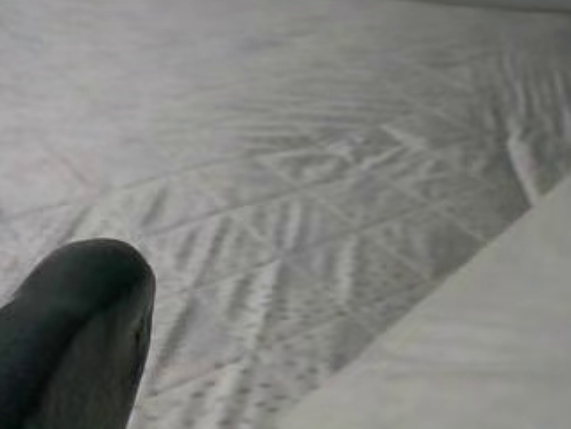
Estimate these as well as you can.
<question>The point at [498, 113] and the point at [197, 208]: which one is nearer to the camera?
a: the point at [498, 113]
b: the point at [197, 208]</question>
<answer>b</answer>
<question>am i right that the point at [548, 65] is further from camera than the point at [371, 124]
a: No
b: Yes</question>
<answer>b</answer>
<question>Could you tell me how far apart the point at [494, 36] and the point at [371, 124] really are?
a: 39.6 cm
b: 61.9 cm
c: 96.7 cm</question>
<answer>a</answer>
<question>Is the point at [494, 36] more distant from the camera than 190 cm?
a: No
b: Yes</question>
<answer>a</answer>
<question>Please report the distance between the lens and the point at [34, 104].
a: 47.4 cm
b: 94.9 cm</question>
<answer>b</answer>
<question>If you measured straight from the point at [498, 113] to the point at [34, 104] with a ruler, what would you get?
a: 60.1 cm
b: 403.8 cm
c: 113.5 cm
d: 214.1 cm</question>
<answer>a</answer>
<question>How distant is the point at [570, 279] from the point at [197, 208]?
a: 19.2 cm
b: 90.6 cm
c: 41.7 cm
d: 196.8 cm</question>
<answer>c</answer>
